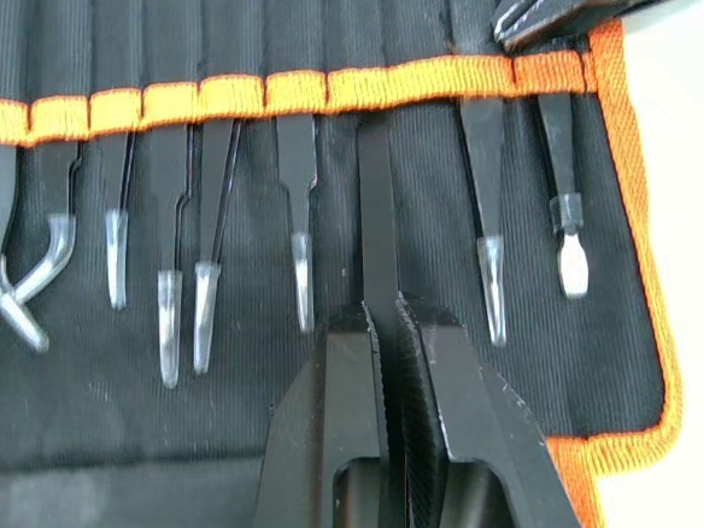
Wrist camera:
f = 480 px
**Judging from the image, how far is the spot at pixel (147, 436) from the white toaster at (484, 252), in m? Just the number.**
Not in view

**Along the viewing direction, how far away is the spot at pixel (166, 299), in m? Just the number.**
0.113

